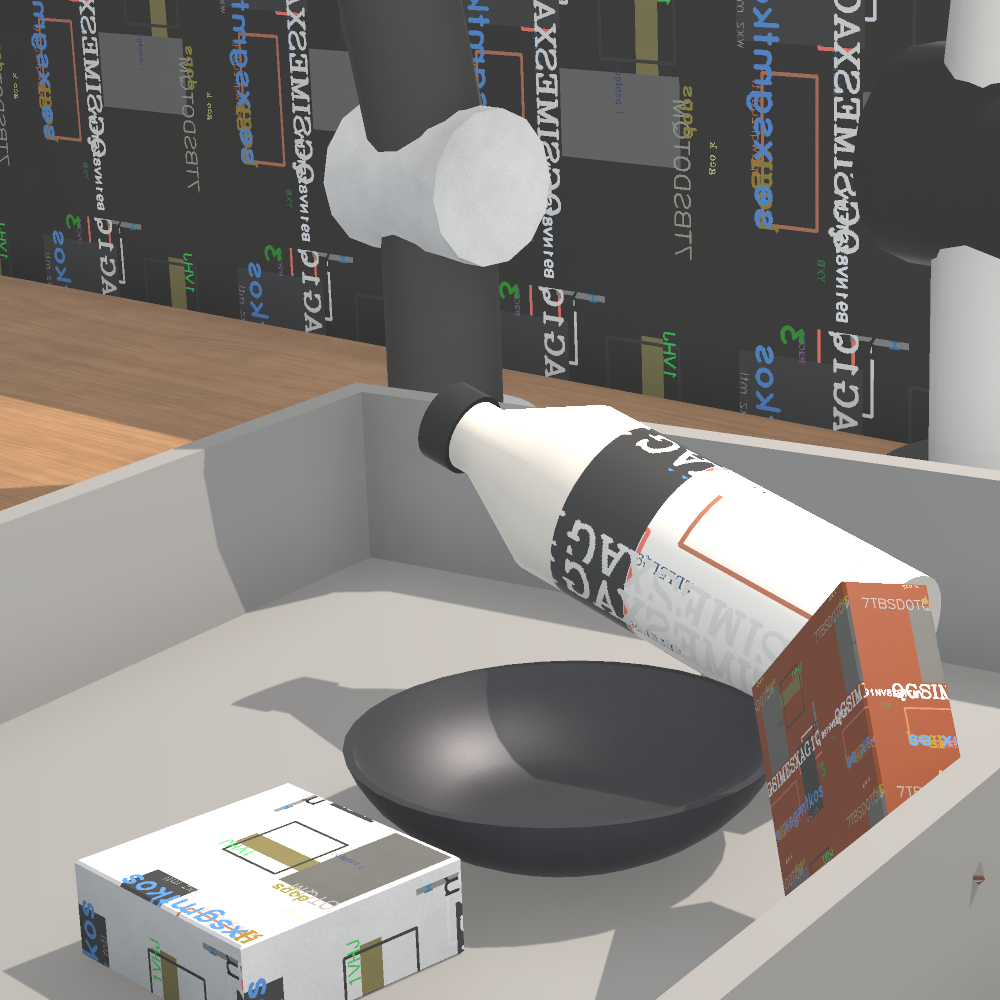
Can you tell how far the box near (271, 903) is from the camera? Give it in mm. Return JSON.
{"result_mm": 685}
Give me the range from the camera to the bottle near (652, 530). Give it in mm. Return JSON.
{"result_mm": 824}
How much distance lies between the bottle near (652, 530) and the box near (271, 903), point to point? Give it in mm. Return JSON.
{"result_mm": 204}
